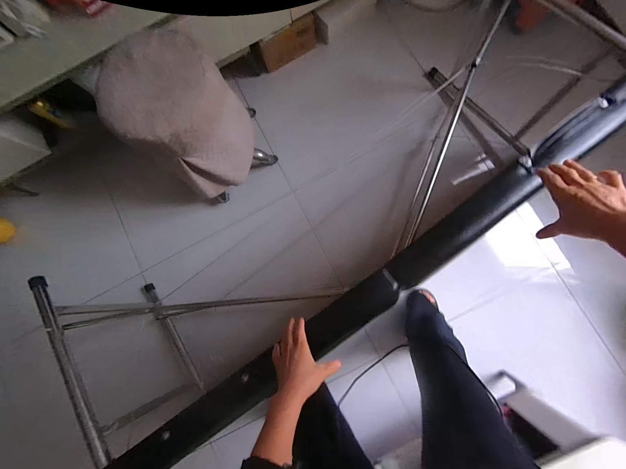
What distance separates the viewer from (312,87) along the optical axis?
1365mm

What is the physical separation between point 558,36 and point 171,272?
76.43 inches

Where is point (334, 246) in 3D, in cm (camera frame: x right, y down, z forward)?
(9.7, 5.6, 120.1)

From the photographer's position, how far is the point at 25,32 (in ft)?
2.920

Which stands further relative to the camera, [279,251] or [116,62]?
[279,251]

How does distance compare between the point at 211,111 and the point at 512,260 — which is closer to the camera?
the point at 211,111

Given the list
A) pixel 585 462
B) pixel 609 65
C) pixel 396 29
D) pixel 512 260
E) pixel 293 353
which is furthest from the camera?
pixel 396 29

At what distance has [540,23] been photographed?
1101 millimetres

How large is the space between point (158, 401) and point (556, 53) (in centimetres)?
202.3

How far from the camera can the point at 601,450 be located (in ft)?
2.028

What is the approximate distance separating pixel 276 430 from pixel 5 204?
180.8 centimetres

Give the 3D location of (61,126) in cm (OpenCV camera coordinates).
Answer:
(-104.6, -45.1, 110.2)

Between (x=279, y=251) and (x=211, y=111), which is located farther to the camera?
(x=279, y=251)

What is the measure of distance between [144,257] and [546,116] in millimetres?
1718

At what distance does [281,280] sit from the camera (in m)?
1.277

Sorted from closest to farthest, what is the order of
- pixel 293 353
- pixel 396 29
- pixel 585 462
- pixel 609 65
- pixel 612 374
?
pixel 293 353
pixel 585 462
pixel 609 65
pixel 612 374
pixel 396 29

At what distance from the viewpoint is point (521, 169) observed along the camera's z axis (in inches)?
21.67

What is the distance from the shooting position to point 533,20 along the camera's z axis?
1.115m

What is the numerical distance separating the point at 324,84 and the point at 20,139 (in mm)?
1308

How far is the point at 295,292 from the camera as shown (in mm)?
1283

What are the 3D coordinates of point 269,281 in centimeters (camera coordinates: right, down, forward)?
(-21.1, 22.7, 127.9)

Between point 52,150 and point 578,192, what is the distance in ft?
5.658

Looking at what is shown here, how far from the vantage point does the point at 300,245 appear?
122.8cm
